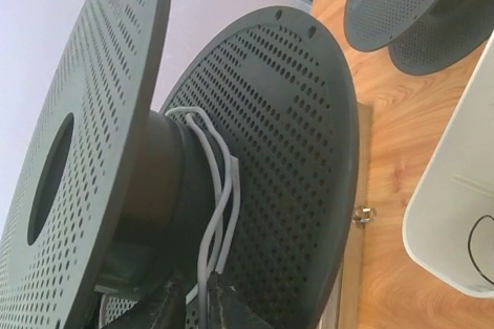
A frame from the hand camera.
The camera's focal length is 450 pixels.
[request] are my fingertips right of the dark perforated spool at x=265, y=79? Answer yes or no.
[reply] no
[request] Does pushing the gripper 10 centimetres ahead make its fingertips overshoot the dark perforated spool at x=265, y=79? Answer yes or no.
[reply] yes
